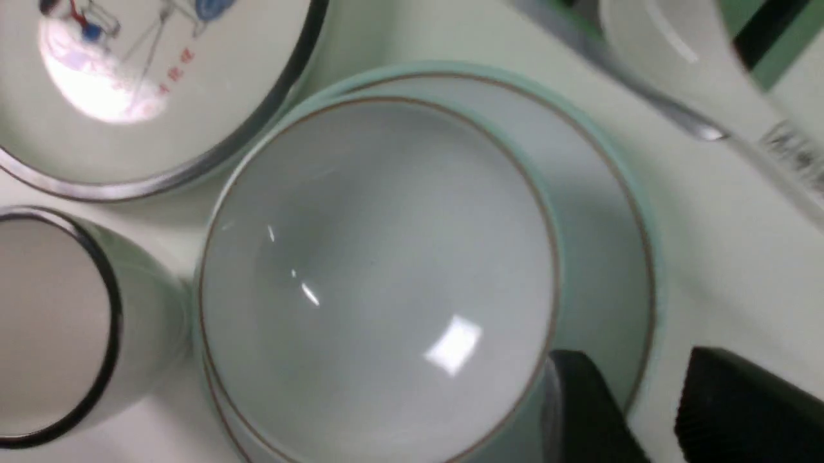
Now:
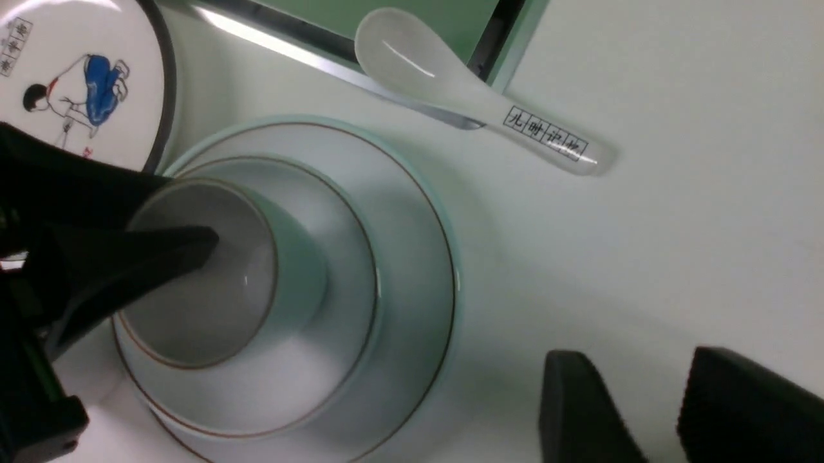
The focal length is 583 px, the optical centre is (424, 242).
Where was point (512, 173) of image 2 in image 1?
[753, 206]
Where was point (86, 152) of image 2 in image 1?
[185, 55]
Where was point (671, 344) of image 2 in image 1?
out of view
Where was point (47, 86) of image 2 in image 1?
out of view
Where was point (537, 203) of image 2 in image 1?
[780, 254]
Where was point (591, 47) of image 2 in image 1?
out of view
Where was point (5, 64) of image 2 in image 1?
out of view
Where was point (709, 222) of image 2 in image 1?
out of view
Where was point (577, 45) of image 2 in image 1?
out of view
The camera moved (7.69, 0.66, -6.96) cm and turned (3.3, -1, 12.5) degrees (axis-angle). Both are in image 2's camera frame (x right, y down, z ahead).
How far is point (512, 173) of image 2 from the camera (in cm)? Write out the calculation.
Match in image 1: (753, 206)
Lens distortion: small
With the camera's turn undone = (753, 206) rotated by (-3.3, 1, -12.5) degrees = (753, 167)
Parallax in x = 753 - 512 = 241 px
Pixels from centre = 753 - 424 = 329 px
Depth = (focal length × move right - pixels from centre × move ahead) / parallax = (583 × 7.69 - 329 × (-6.96)) / 241 = (4483.27 - (-2289.84)) / 241 = 6773.11 / 241 = 28.1 cm
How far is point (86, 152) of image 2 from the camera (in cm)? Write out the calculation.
Match in image 1: (185, 55)
Lens distortion: small
With the camera's turn undone = (185, 55) rotated by (-3.3, 1, -12.5) degrees = (170, 146)
Parallax in x = 170 - 86 = 84 px
Pixels from centre = 170 - 424 = -254 px
Depth = (focal length × move right - pixels from centre × move ahead) / parallax = (583 × 7.69 - (-254) × (-6.96)) / 84 = (4483.27 - 1767.84) / 84 = 2715.43 / 84 = 32.3 cm
